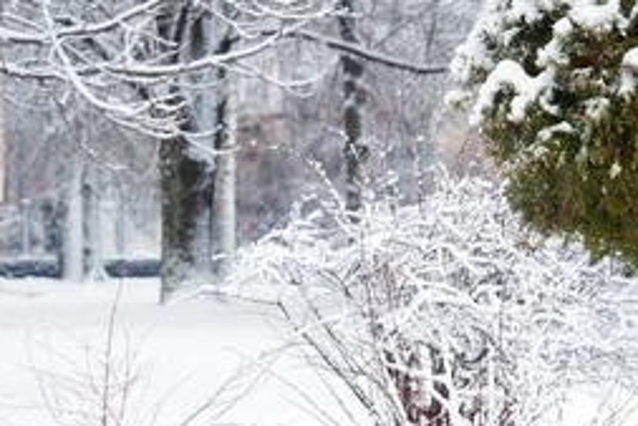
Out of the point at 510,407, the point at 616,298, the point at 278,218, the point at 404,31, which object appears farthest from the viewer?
the point at 278,218

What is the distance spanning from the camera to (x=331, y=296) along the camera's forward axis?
7.70 meters

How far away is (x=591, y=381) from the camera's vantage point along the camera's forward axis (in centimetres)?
766

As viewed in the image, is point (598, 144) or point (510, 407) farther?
point (510, 407)

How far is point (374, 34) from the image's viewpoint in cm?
2547

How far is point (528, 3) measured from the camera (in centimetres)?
476

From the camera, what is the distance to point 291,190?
50526 mm

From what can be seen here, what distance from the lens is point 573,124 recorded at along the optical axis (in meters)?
4.64

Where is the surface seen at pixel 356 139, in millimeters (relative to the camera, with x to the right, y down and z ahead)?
(514, -991, 23063)

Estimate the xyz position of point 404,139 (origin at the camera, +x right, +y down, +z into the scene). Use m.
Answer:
(1.40, -1.19, 27.77)

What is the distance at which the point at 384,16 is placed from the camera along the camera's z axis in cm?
2474

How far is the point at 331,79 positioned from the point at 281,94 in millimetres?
5161

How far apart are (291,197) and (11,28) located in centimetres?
4002

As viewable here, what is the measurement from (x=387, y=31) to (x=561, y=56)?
20.9 meters

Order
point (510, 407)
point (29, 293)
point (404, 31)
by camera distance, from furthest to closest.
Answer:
point (29, 293) > point (404, 31) > point (510, 407)

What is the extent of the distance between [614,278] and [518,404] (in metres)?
1.55

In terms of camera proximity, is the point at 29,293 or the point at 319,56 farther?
the point at 29,293

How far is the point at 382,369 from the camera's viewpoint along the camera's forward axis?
6.98m

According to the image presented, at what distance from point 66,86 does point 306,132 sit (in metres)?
28.6

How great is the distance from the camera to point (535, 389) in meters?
6.64

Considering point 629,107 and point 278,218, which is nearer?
point 629,107

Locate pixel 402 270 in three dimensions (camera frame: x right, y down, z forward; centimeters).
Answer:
(36, 25, 726)

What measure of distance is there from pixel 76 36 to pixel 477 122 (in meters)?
5.74
